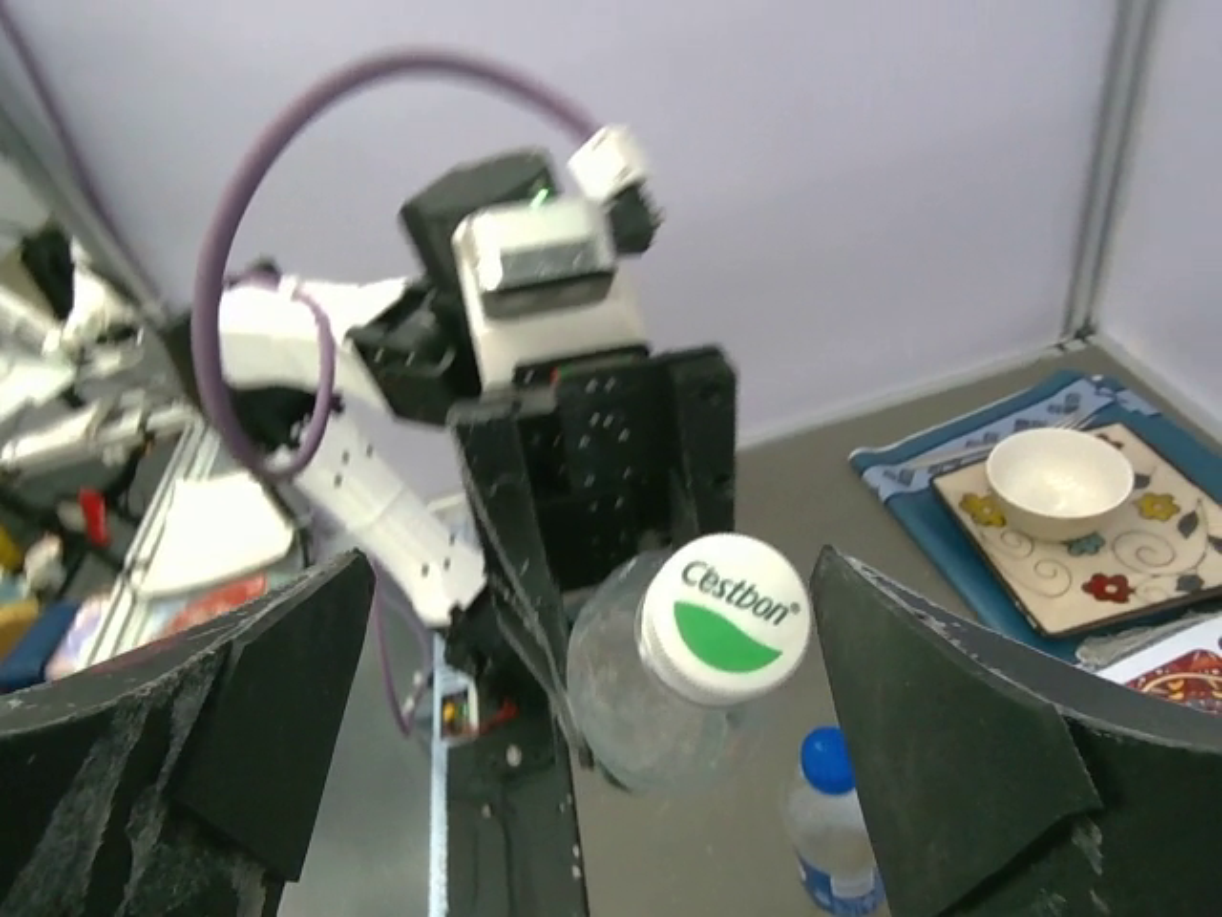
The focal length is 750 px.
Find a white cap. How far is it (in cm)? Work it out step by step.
Position in the image: (728, 602)
Endpoints: (664, 682), (786, 560)
Size in pixels = √((786 − 664)² + (682 − 560)²) = 173 px
Actual size ≈ 3.3 cm
Distance = focal length × actual size / size in pixels = 750 × 3.3 / 173 = 14.3 cm
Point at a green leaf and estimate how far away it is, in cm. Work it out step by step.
Position in the image: (718, 644)
Endpoints: (674, 615), (759, 667)
Size in pixels = √((759 − 674)² + (667 − 615)²) = 100 px
Actual size ≈ 1.8 cm
Distance = focal length × actual size / size in pixels = 750 × 1.8 / 100 = 13.5 cm
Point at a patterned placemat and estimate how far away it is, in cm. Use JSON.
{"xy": [1152, 562], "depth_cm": 65.6}
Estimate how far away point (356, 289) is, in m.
0.443
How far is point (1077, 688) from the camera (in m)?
0.083
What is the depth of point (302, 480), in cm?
57.8
